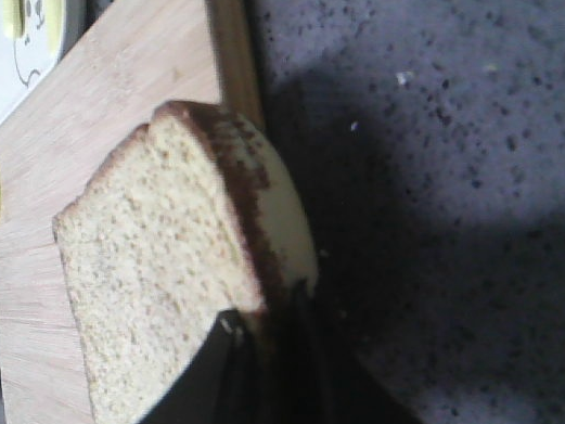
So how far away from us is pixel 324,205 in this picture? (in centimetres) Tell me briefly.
Along the camera's viewing axis, pixel 324,205 is 15.7cm out.
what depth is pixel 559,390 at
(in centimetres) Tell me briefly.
The distance between the lens and pixel 559,390 is 11.3cm.
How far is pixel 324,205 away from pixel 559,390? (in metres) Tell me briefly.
A string stretched from pixel 324,205 to pixel 559,390 would measure 0.073m.
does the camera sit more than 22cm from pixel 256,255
No.
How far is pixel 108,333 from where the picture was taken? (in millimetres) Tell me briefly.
Looking through the camera, pixel 108,333 is about 173mm away.
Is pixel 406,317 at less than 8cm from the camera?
No.
